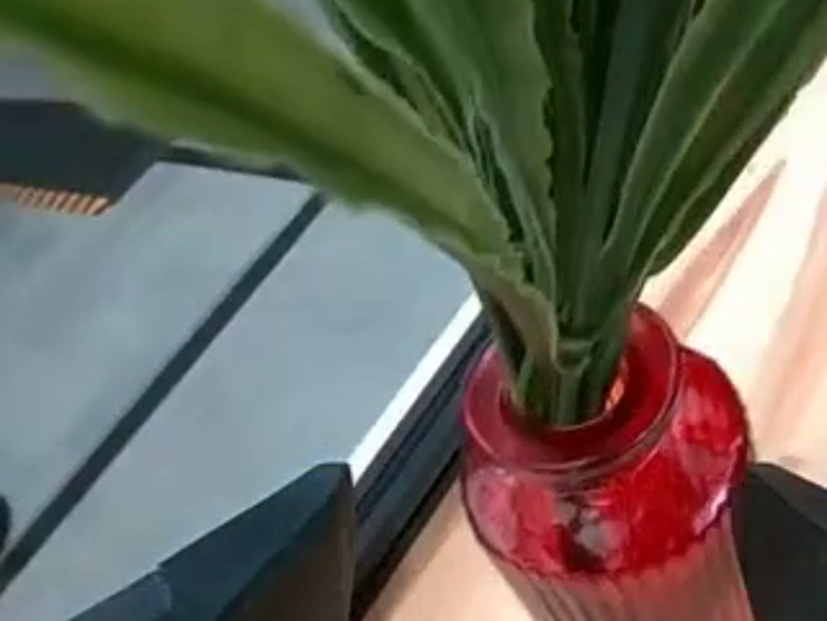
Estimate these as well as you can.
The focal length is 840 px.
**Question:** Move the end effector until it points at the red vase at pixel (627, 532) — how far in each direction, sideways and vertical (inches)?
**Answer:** 0.6 in right, 0.6 in down

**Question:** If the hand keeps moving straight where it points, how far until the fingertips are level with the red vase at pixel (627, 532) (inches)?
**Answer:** 0.7 in

